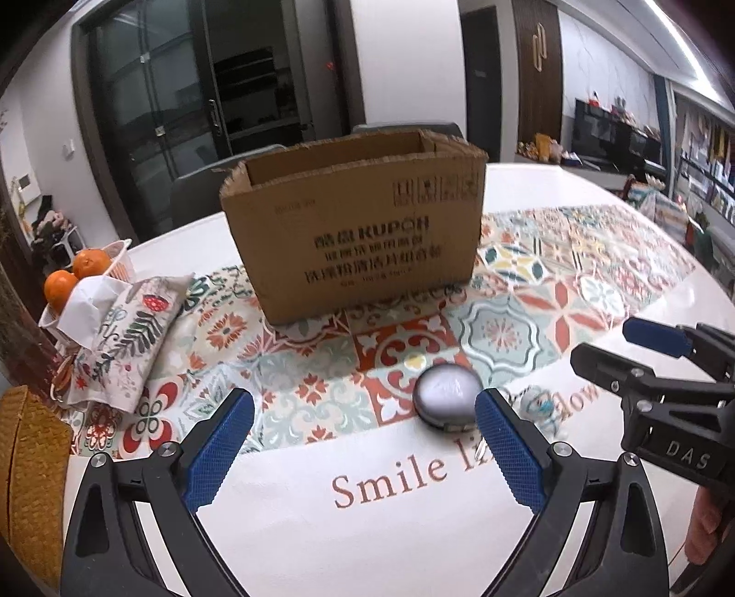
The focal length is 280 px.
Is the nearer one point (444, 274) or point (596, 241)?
point (444, 274)

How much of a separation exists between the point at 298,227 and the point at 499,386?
0.696ft

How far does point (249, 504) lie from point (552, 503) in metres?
0.20

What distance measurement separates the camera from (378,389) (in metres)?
0.23

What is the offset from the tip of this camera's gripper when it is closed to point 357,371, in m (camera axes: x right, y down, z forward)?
(-0.006, 0.017, 0.111)

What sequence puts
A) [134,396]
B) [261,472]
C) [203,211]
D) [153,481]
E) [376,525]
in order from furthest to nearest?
[203,211] → [134,396] → [261,472] → [376,525] → [153,481]

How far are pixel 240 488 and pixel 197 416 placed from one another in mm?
85

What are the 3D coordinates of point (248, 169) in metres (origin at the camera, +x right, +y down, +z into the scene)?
(-0.140, -0.173, 0.291)

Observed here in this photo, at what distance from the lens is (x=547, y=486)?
5.4 cm

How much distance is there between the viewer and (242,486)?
0.17m

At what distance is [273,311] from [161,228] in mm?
1691

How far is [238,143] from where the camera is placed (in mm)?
2555

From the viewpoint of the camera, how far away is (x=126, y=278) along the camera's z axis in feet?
1.24

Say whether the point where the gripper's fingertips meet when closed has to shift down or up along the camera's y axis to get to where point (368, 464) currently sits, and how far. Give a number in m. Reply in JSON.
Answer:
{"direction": "down", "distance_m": 0.074}

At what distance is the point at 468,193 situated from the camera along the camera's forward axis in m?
0.23

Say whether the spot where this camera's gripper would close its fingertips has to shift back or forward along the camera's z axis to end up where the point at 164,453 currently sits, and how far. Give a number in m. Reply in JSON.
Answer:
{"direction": "back", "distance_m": 0.070}

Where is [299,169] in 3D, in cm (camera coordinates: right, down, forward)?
(-8.0, -17.5, 30.8)

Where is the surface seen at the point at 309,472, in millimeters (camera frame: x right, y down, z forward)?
(-40, 117, 180)

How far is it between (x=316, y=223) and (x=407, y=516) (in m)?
0.23

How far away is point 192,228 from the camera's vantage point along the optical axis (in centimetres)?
56.0

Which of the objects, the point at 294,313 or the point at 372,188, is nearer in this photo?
the point at 372,188

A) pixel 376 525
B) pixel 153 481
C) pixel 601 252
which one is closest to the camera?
pixel 153 481

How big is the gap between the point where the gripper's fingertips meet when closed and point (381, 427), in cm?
9.0

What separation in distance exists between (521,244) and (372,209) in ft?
0.87

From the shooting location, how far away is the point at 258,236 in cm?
21.4

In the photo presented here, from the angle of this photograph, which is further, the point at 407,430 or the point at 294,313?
the point at 294,313

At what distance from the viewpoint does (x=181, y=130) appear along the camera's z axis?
40.58 inches
